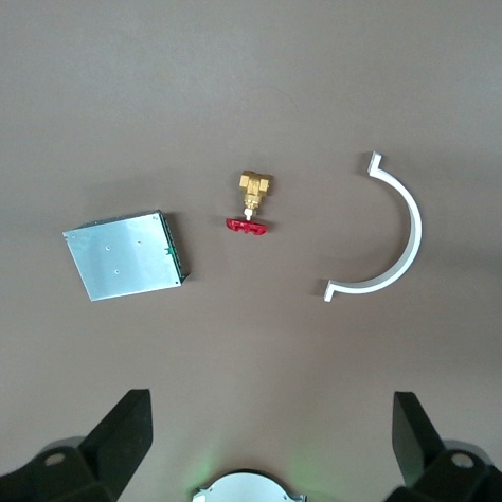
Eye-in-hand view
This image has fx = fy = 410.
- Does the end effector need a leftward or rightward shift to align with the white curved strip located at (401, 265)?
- Right
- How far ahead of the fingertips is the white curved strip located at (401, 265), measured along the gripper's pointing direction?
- 364 millimetres
